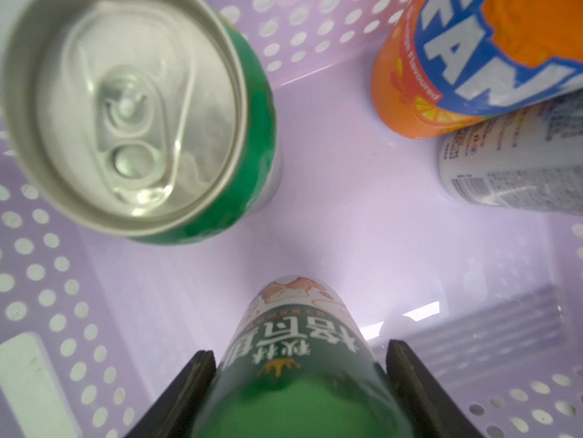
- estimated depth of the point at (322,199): 16.7 centimeters
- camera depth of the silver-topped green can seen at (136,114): 5.3 centimeters
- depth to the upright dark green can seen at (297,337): 7.2 centimeters
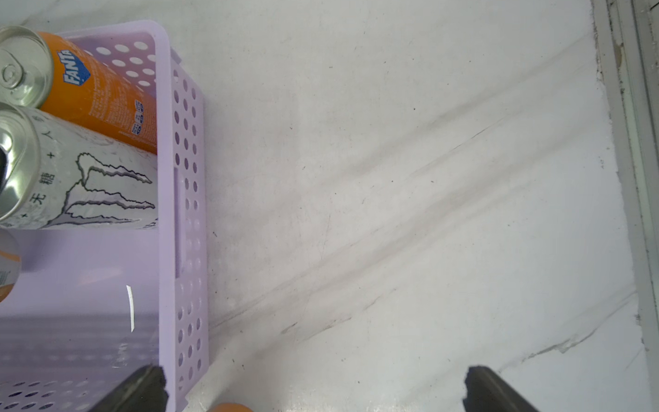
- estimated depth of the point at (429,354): 25.5 centimeters
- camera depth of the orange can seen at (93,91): 19.5 centimeters
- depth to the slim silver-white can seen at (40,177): 13.7 centimeters
